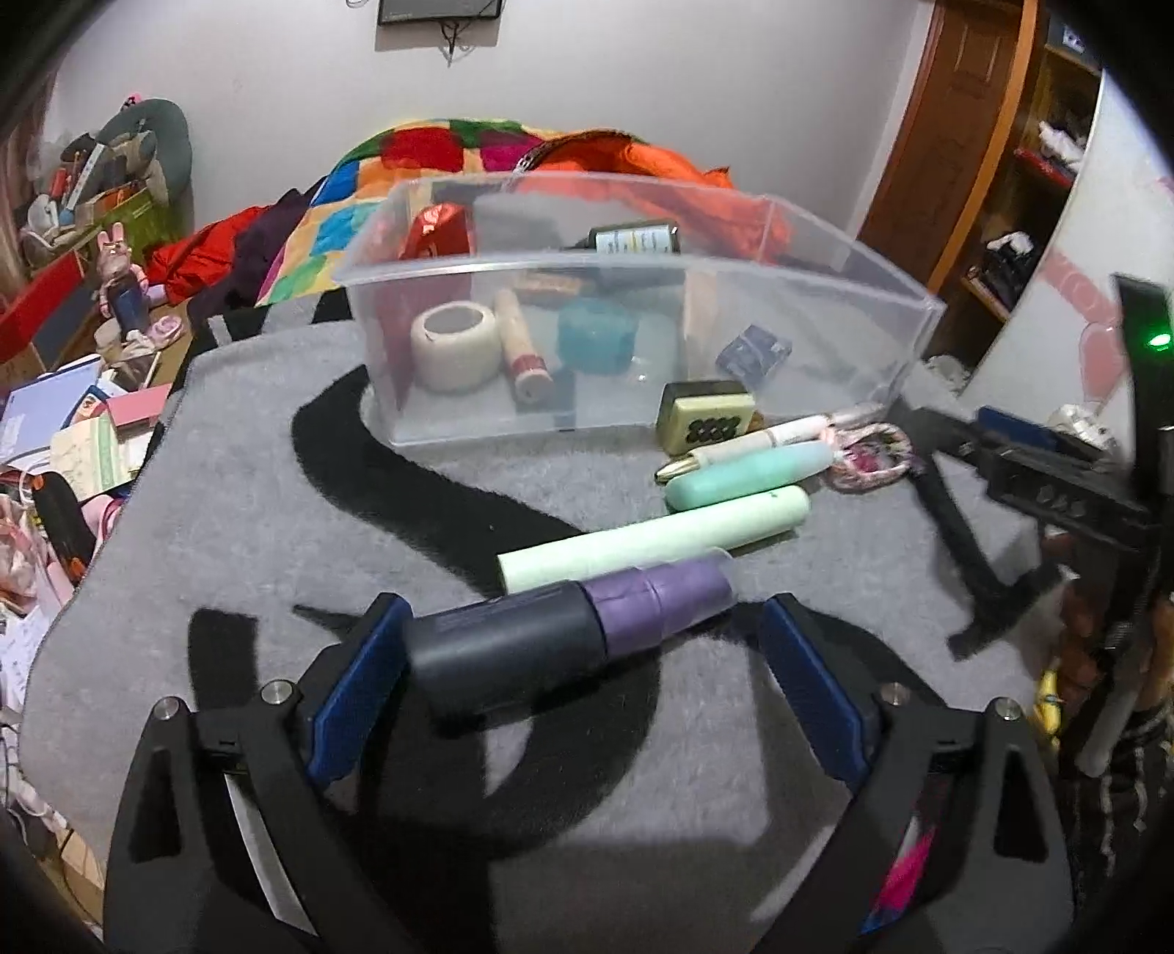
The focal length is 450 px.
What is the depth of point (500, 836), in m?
0.08
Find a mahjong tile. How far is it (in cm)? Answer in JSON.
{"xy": [706, 415], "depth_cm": 16.4}
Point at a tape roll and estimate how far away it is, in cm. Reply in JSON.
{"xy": [456, 347], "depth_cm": 13.7}
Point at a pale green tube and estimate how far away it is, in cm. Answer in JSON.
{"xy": [654, 540], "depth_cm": 12.8}
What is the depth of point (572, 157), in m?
0.48
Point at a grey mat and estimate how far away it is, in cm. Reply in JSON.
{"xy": [243, 529], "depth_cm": 12.5}
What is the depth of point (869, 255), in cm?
19.6
